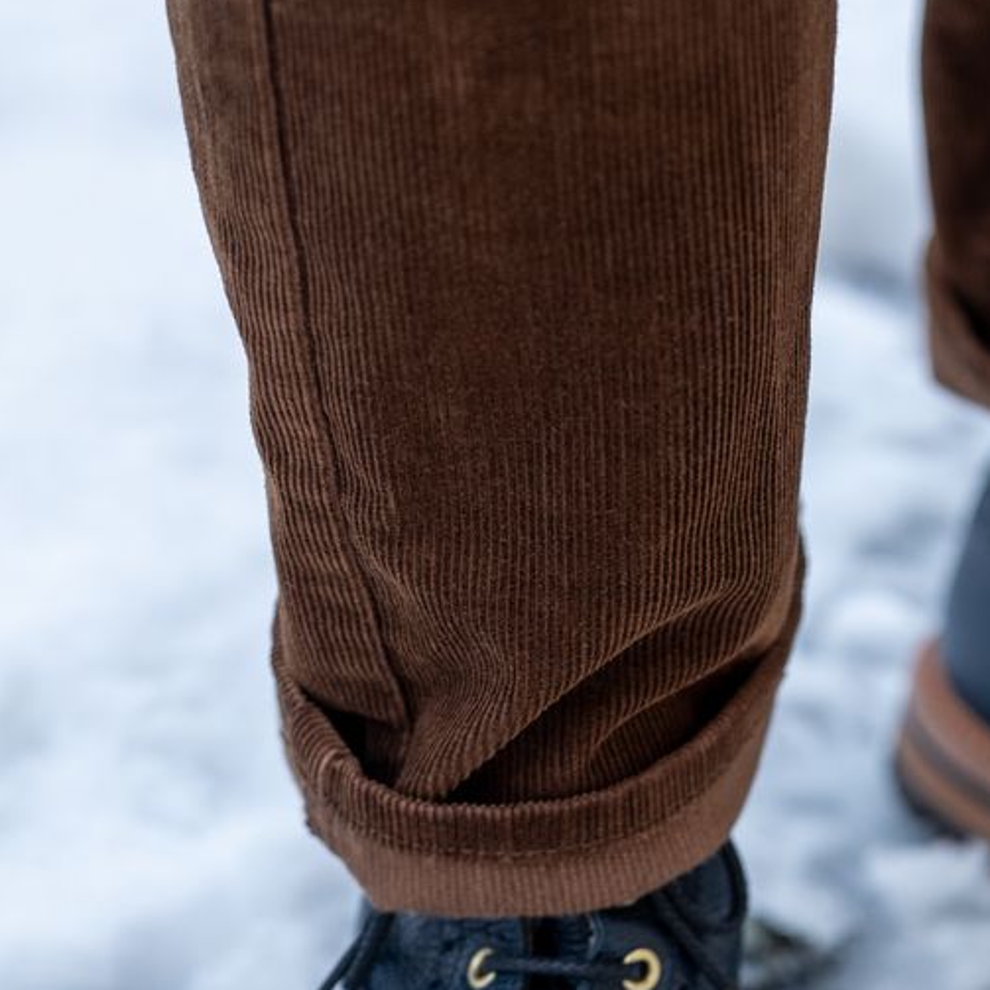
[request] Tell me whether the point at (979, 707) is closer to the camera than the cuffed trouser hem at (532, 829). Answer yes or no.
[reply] no
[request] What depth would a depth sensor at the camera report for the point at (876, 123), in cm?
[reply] 127.2
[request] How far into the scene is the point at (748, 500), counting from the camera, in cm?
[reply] 72.8
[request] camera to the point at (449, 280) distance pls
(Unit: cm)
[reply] 67.9
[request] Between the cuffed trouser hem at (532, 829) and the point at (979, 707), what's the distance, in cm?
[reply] 27.6
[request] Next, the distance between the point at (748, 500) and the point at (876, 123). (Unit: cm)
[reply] 57.8
